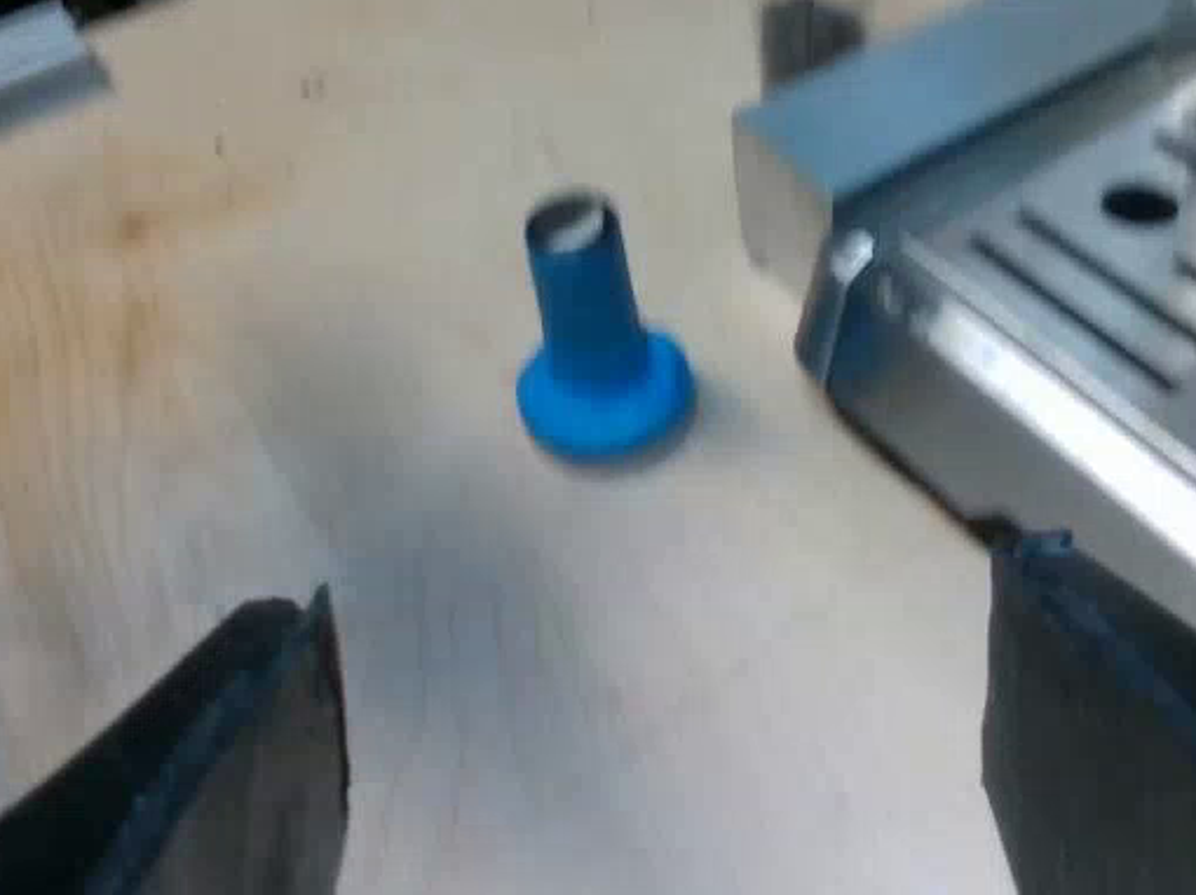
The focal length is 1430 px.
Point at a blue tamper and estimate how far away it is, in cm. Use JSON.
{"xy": [599, 345], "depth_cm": 38.2}
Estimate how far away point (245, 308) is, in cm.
46.7
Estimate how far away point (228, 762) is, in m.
0.09
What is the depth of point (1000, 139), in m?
0.40
